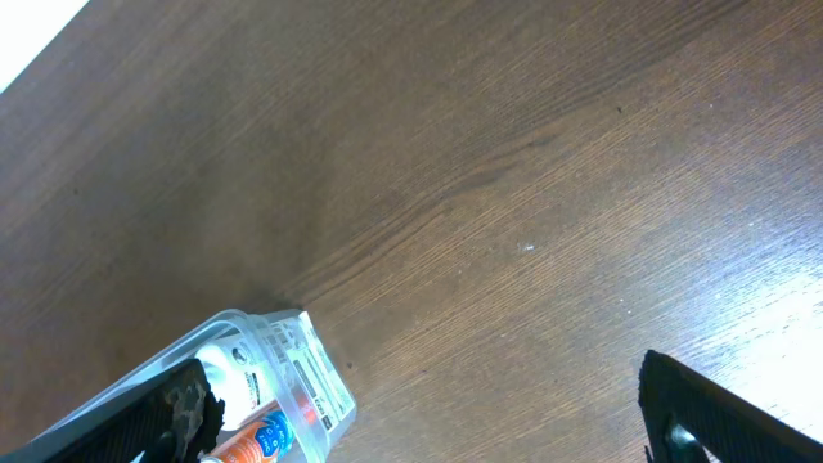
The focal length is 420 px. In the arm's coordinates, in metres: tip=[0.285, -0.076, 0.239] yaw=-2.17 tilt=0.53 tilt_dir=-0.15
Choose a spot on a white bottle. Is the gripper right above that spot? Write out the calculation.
White bottle: pixel (233, 365)
Going straight down, the gripper lands at: (487, 287)
Offset right in the picture ~ -0.167 m
Offset up in the picture ~ -0.051 m
Picture right, in the arm's axes = (cos(yaw), sin(yaw)) = (cos(-2.17), sin(-2.17)) = (-0.564, -0.826)
Picture up, in the arm's axes = (-sin(yaw), cos(yaw)) = (0.826, -0.564)
Move = offset right * picture right + offset up * picture up = -0.167 * (-0.564, -0.826) + (-0.051) * (0.826, -0.564) = (0.052, 0.167) m
Goal = tip + move = (0.285, -0.076) + (0.052, 0.167) = (0.337, 0.091) m
Length of the move = sqrt(0.052**2 + 0.167**2) = 0.175 m
Lined up (within 0.02 m)? 0.175 >= 0.02, so no
